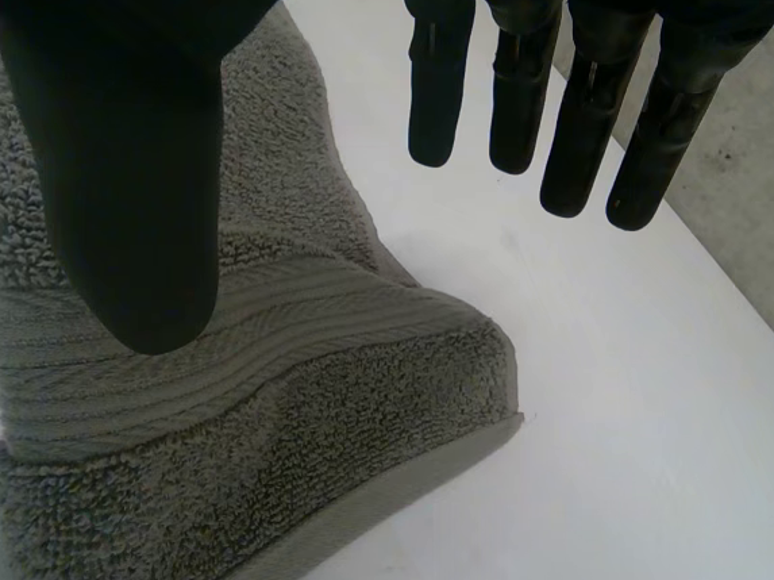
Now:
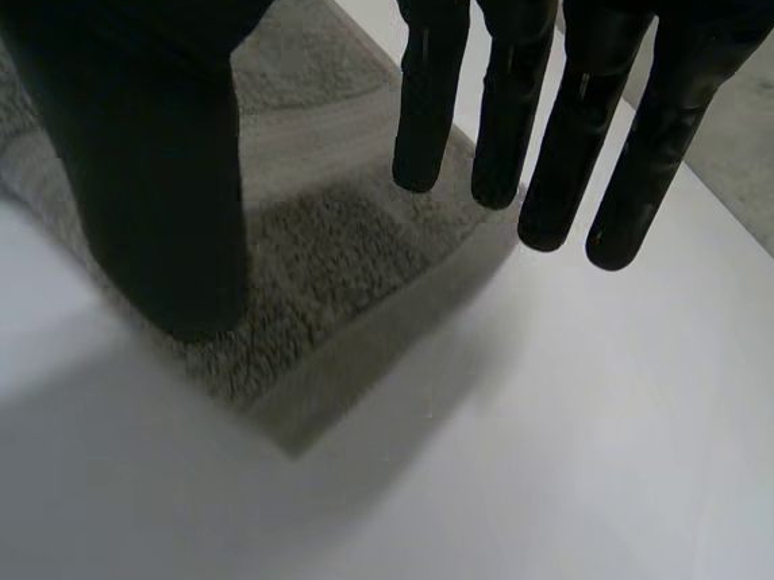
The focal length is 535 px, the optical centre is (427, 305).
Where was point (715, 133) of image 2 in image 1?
out of view
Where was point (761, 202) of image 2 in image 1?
out of view
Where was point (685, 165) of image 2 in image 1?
out of view
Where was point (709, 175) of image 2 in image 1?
out of view
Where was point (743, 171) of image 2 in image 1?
out of view
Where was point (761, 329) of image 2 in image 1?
out of view
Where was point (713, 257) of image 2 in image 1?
out of view
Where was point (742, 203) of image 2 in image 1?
out of view
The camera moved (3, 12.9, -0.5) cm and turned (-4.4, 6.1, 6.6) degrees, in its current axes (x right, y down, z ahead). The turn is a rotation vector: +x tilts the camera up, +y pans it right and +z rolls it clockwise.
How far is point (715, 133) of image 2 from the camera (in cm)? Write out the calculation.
Match in image 1: out of view, so can't triangulate
Depth by eye ~ 60.1 cm
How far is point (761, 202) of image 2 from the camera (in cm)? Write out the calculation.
Match in image 1: out of view, so can't triangulate
Depth by eye ~ 60.5 cm
